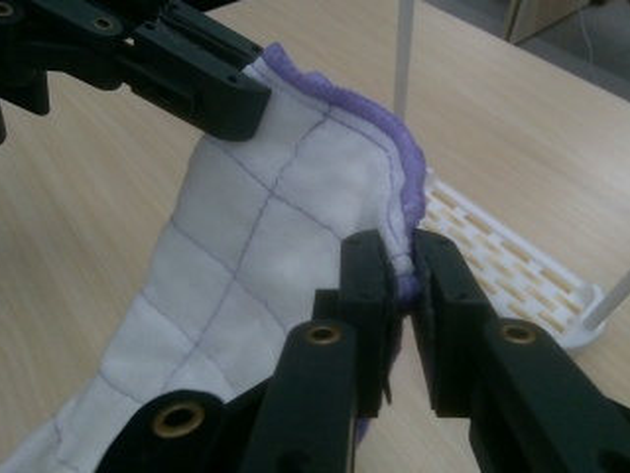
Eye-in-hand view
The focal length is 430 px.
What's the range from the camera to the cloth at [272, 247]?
0.147 m.

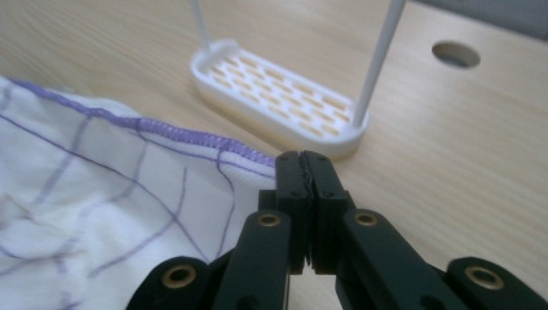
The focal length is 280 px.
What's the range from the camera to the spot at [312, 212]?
0.082 m.

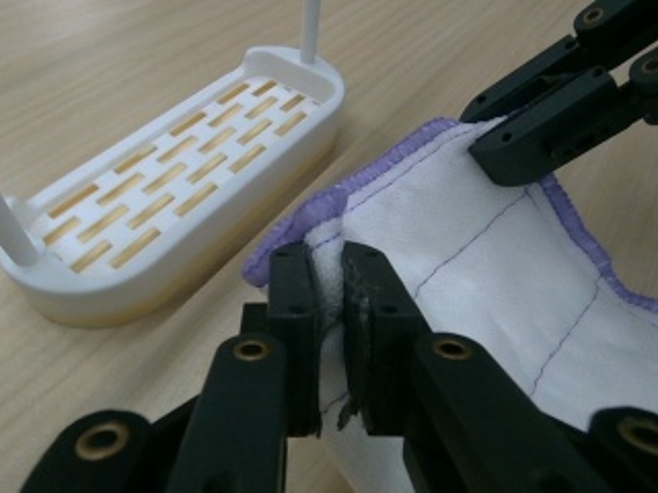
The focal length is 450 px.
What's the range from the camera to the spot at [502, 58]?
0.294 m.

